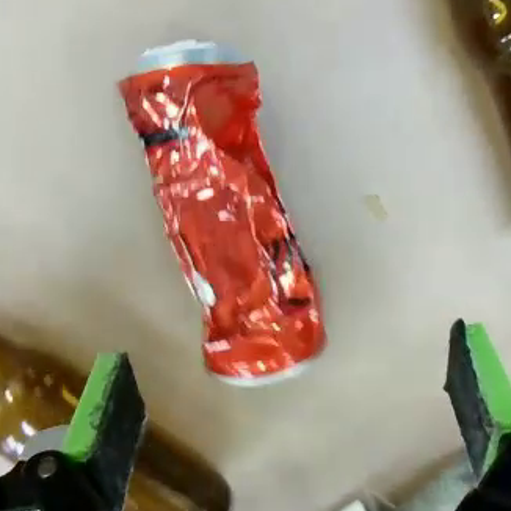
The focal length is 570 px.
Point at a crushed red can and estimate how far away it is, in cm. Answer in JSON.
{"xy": [192, 102], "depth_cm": 19.2}
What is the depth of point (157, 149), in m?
0.201
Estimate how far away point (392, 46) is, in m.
0.231
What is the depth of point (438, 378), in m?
0.261
